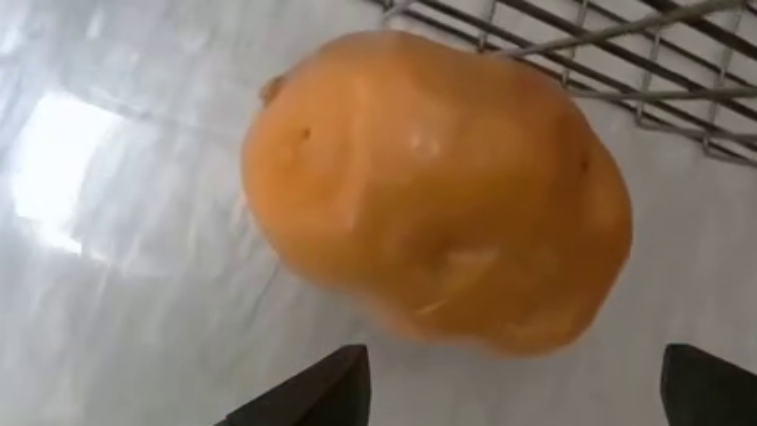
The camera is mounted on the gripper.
Measured at the fingertips, my distance to the orange @ column 434, row 190 is 3.7 centimetres.
